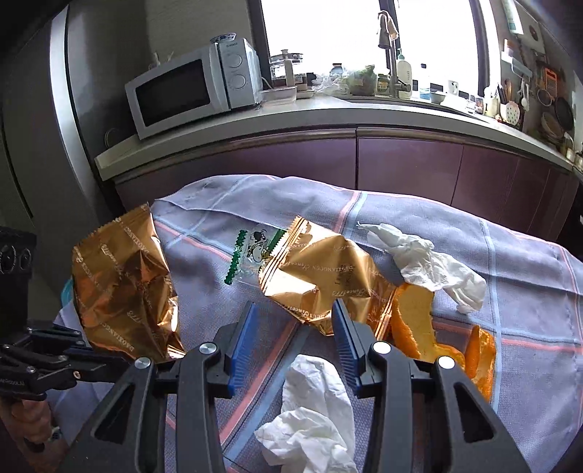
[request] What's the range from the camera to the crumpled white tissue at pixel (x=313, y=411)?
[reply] Roughly 0.091 metres.
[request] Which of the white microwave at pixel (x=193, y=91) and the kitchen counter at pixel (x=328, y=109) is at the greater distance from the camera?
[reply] The white microwave.
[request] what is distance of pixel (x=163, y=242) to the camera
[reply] Roughly 0.234 metres.
